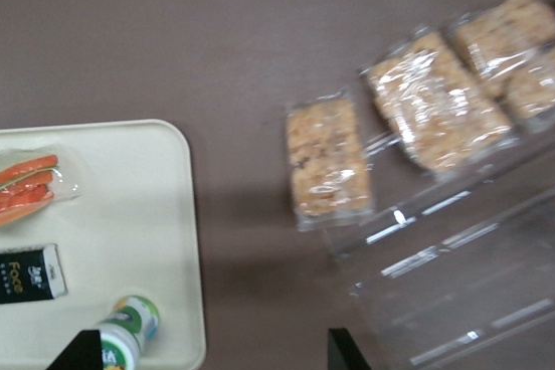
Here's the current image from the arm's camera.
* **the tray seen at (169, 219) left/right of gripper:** left
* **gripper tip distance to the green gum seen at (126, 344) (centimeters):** 20.7
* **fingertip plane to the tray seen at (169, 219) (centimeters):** 23.6
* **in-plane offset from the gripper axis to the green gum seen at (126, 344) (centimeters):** 9.0 to the left, 9.1 down
